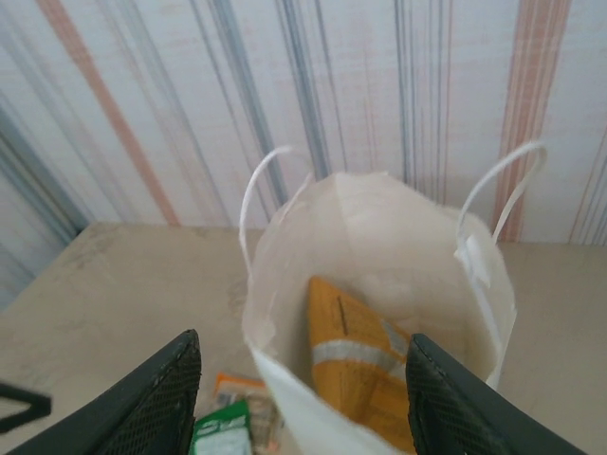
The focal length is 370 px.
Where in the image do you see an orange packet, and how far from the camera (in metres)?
(365, 371), 0.332 metres

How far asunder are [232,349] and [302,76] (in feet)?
1.273

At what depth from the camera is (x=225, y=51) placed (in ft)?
1.639

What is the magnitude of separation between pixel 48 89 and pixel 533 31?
0.723 metres

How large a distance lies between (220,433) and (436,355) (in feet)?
1.358

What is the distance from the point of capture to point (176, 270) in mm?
684

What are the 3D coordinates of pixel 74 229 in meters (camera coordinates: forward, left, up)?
(0.886, 0.542, -0.011)

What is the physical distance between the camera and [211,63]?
1.692 ft

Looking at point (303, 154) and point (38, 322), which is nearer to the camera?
point (303, 154)

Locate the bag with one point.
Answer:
(285, 275)

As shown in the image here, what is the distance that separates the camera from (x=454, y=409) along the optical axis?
69mm

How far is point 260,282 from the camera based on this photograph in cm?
28.6

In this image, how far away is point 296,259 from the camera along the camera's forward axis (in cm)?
35.9

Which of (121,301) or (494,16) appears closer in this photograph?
(494,16)

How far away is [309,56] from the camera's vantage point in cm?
47.0

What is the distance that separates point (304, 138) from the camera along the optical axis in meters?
0.555

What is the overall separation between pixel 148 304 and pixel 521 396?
1.818 ft

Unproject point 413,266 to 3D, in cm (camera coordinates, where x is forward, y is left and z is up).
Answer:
(37.8, -11.4, -4.2)

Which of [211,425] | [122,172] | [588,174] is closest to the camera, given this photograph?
[211,425]
